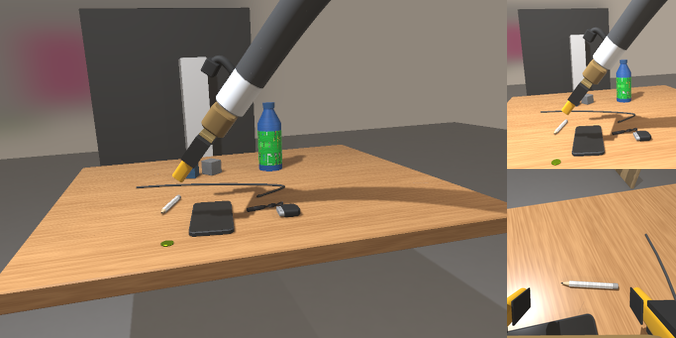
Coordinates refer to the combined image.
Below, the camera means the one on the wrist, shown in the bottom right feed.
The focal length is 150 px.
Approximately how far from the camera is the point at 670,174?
1873 mm

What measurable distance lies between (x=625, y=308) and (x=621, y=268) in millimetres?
73

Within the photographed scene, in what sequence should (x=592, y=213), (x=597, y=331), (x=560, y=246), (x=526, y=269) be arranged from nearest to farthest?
(x=597, y=331) < (x=526, y=269) < (x=560, y=246) < (x=592, y=213)

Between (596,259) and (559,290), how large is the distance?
0.090 metres

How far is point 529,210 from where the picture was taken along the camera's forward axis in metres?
0.338

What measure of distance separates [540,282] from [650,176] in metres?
1.965

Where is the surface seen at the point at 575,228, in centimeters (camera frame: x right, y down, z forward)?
(-3.5, -5.3, 32.4)

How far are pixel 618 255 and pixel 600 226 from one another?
0.082 metres

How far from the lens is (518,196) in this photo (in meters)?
1.313

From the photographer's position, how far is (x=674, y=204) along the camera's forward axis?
1.370ft

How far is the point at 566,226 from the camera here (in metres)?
0.325

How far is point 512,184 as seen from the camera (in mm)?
1392

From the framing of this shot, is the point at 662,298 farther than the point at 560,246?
No

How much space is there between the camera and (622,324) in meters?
0.228

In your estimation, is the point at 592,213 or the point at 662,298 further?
the point at 592,213

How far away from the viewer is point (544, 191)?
54.75 inches

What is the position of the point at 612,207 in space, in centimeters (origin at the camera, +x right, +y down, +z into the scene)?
(5.4, -11.5, 37.8)
